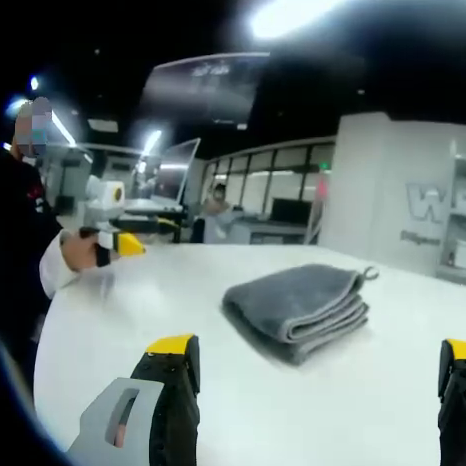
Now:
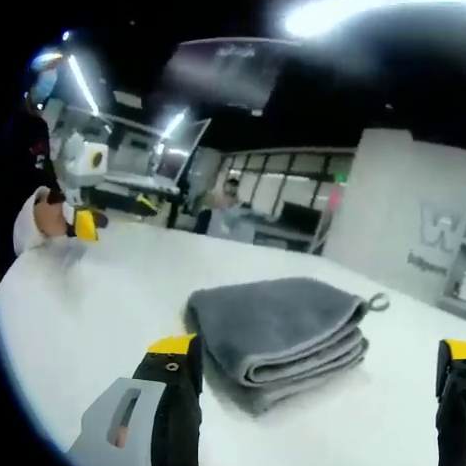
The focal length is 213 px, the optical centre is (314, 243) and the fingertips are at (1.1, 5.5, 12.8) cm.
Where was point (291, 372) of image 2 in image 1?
[316, 329]
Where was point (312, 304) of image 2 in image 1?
[320, 282]
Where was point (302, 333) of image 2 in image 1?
[318, 303]
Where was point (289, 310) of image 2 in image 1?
[303, 289]
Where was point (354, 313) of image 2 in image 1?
[353, 284]
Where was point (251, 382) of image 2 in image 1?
[290, 340]
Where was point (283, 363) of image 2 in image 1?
[310, 323]
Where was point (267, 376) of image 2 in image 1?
[300, 334]
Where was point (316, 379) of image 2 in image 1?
[335, 333]
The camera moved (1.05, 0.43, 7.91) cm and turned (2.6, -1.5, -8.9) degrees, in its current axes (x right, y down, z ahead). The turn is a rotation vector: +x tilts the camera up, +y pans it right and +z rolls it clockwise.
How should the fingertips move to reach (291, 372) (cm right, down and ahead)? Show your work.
Match in image 1: (316, 329)
Lens distortion: too large to triangulate
Depth ≈ 15.7 cm
Right of the camera ≈ -2.0 cm
Down from the camera ≈ 11.1 cm
Offset = (right, down, depth) − fingertips = (-2.0, 11.1, 15.7) − (1.1, 5.5, 12.8) = (-3.1, 5.6, 2.9) cm
Between the fingers? no
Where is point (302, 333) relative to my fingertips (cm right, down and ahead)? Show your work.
Match in image 1: (318, 303)
Lens distortion: too large to triangulate
Depth ≈ 20.4 cm
Right of the camera ≈ -1.2 cm
Down from the camera ≈ 9.3 cm
Offset = (right, down, depth) − fingertips = (-1.2, 9.3, 20.4) − (1.1, 5.5, 12.8) = (-2.3, 3.8, 7.6) cm
Between the fingers? no
